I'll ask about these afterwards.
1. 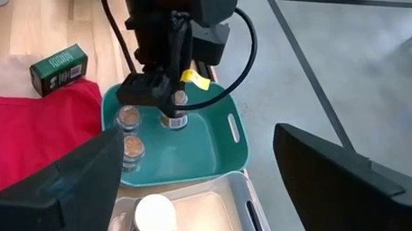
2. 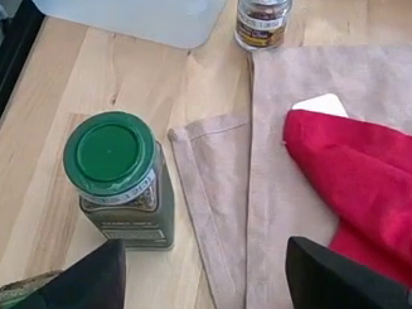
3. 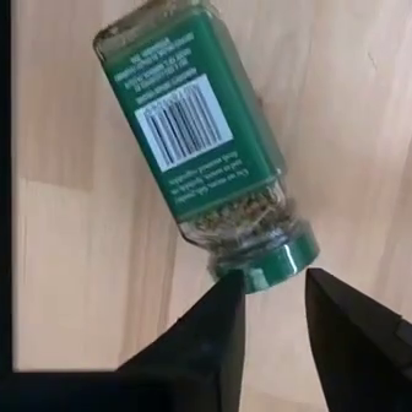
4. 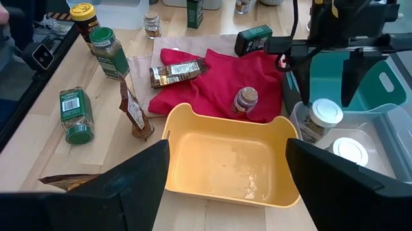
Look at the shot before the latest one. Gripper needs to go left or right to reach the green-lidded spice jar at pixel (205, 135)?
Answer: Left
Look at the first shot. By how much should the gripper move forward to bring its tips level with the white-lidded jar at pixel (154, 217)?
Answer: 15.5 cm
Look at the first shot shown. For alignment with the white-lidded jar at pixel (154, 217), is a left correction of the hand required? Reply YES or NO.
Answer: YES
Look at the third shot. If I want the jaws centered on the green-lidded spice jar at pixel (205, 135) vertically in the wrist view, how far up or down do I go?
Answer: 3.6 cm up
